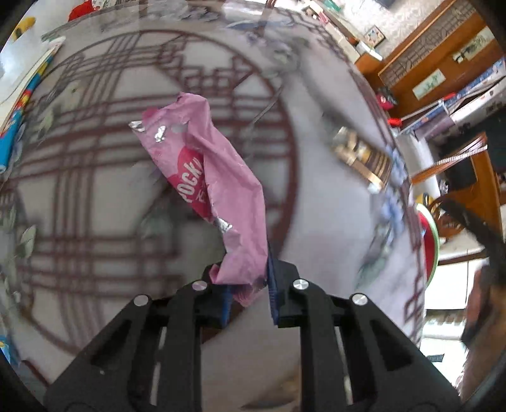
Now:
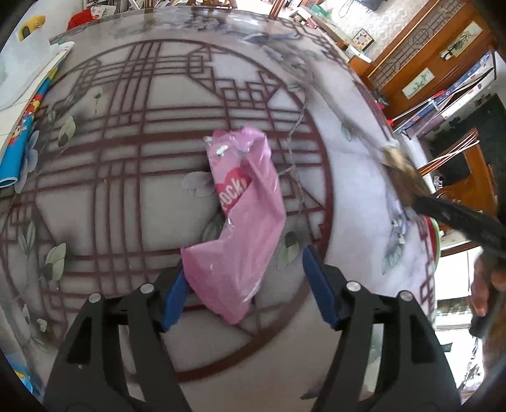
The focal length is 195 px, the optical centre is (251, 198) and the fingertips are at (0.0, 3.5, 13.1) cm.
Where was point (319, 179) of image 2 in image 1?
[281, 173]
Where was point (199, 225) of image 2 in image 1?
[137, 216]
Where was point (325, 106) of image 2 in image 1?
[304, 94]
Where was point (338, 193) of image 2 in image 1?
[304, 190]
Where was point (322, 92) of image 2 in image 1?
[305, 80]
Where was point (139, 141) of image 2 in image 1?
[99, 133]
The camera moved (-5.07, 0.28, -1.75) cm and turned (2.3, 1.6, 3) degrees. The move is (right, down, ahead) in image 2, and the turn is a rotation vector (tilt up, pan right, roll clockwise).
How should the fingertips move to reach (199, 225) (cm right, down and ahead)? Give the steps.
Same point in image 1: (137, 216)
Lens distortion: too large to triangulate
Depth by eye ≈ 14.7 cm
Right of the camera ≈ -4.1 cm
Down from the camera ≈ 2.1 cm
From the fingertips = (right, down, depth) - fingertips = (-4.1, 2.1, 14.7) - (0.0, 3.5, 13.1) = (-4.1, -1.4, 1.6) cm
Would closing now pinch that exact spot? no
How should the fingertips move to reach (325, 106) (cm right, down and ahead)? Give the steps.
Same point in image 1: (304, 94)
Lens distortion: too large to triangulate
Depth by eye ≈ 24.9 cm
Right of the camera ≈ 10.8 cm
Down from the camera ≈ -13.5 cm
From the fingertips = (right, down, depth) - fingertips = (10.8, -13.5, 24.9) - (0.0, 3.5, 13.1) = (10.8, -17.0, 11.8) cm
Would closing now pinch that exact spot? no
